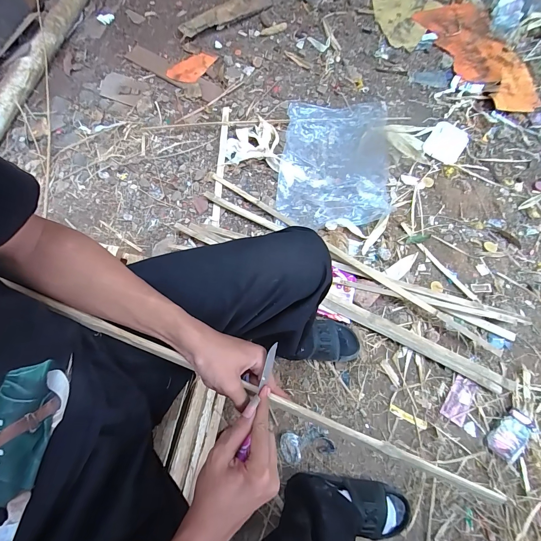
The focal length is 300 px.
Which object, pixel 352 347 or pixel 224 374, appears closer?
pixel 224 374

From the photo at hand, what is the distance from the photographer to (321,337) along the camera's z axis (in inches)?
29.40

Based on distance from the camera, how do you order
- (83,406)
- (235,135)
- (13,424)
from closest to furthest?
(13,424)
(83,406)
(235,135)

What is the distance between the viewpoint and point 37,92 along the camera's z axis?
116.2 cm

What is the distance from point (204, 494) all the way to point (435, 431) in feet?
2.15

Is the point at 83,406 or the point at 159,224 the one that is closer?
the point at 83,406

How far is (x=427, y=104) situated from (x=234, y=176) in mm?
787

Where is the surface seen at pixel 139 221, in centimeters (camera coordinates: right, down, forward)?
(-43.0, -16.0, 97.2)

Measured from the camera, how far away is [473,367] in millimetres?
757

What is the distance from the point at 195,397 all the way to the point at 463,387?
2.213 feet

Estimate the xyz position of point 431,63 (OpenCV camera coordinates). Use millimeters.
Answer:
(639, -819, 1169)

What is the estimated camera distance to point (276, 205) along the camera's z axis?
3.168ft

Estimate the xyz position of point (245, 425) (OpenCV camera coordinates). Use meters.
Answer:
(-0.028, 0.174, 0.332)

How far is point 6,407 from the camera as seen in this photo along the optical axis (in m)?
0.28

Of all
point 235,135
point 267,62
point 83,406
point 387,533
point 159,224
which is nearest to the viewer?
point 83,406

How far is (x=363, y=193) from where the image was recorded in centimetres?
95.2

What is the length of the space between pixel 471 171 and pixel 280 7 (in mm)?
1101

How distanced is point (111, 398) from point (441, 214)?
1000mm

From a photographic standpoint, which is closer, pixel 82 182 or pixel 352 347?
pixel 352 347

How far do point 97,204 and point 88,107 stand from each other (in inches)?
18.64

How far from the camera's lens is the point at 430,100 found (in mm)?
1119

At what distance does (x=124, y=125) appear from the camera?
1.13 metres

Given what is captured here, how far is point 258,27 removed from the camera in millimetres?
1307
